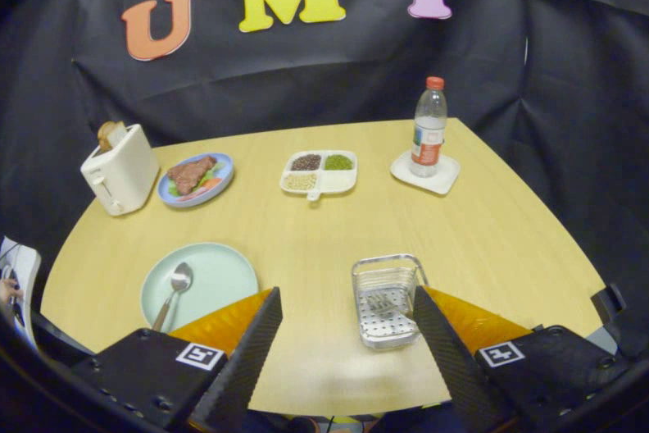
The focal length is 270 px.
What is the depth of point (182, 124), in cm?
82.4
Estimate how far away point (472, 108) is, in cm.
92.0
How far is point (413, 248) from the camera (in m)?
0.392
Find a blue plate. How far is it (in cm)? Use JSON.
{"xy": [192, 199], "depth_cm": 47.6}
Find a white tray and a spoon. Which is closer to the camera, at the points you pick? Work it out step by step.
White tray: at (333, 181), depth ≈ 53.7 cm
Spoon: at (184, 273), depth ≈ 33.5 cm
Compare the depths: 33.5 < 53.7
Closer: spoon
